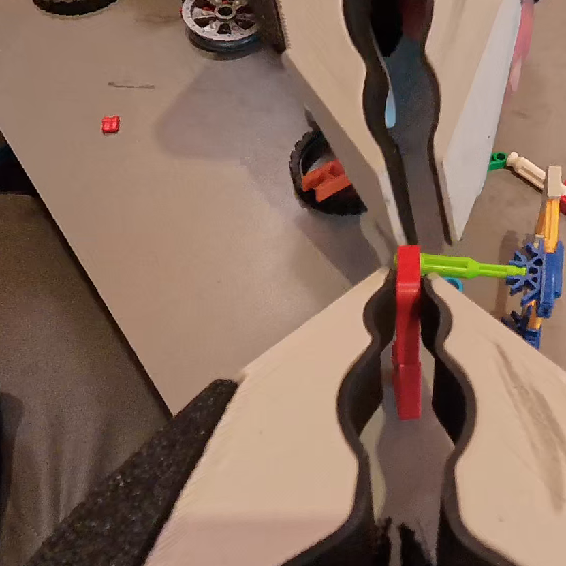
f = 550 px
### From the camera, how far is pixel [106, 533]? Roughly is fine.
7 cm.

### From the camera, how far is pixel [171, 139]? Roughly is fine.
26 cm.

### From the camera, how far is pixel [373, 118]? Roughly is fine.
16 cm.

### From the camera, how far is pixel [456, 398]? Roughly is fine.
10 cm.

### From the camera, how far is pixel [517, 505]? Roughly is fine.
7 cm.

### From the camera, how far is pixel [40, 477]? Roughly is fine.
32 cm.

